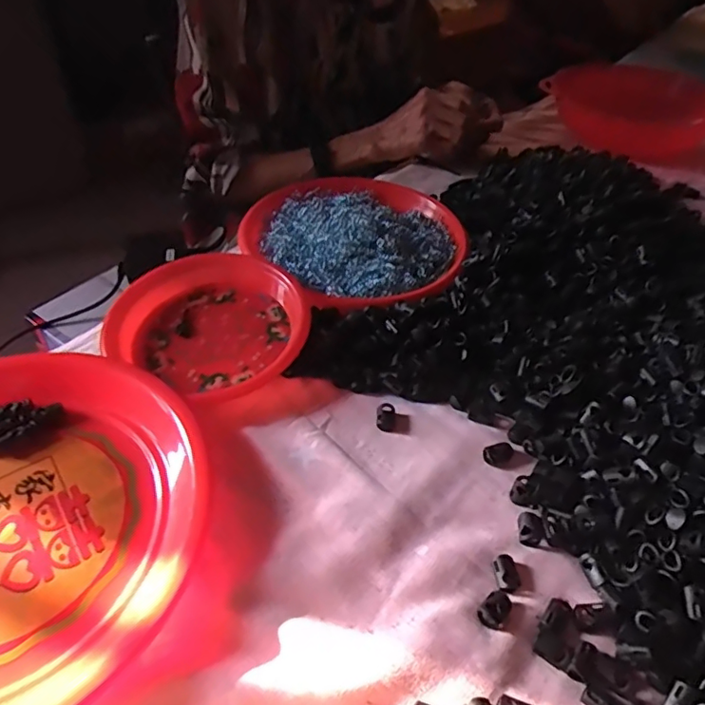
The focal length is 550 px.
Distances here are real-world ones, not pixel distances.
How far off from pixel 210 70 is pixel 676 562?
2.266 feet

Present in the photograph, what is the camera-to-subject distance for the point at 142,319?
0.470 meters

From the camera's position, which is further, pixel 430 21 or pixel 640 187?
pixel 430 21

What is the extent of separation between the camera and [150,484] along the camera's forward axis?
1.161 ft

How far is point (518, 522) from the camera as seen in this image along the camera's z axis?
1.157ft

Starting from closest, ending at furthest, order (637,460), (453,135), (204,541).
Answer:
1. (204,541)
2. (637,460)
3. (453,135)

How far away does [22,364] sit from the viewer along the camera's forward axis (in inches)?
15.25

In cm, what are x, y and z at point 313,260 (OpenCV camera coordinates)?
(-3.7, -8.6, 51.1)

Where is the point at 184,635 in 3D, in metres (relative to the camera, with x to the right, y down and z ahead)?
(-0.088, 0.149, 0.288)

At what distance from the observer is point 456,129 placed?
25.88 inches

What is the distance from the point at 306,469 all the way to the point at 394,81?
2.284 ft

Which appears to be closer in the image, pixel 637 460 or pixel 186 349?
pixel 637 460

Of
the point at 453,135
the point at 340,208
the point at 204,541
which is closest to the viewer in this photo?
the point at 204,541

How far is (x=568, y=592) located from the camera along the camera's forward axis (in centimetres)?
32.7

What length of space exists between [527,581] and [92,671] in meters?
0.243

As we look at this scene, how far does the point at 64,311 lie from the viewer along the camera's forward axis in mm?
696

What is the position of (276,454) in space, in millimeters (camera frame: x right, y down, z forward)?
(-54, 72, 384)

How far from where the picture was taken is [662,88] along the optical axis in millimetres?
766

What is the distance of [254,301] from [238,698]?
0.995ft

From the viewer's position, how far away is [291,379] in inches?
17.03

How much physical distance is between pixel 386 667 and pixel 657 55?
1.218 meters

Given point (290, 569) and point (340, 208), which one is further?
point (340, 208)

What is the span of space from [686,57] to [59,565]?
1267mm
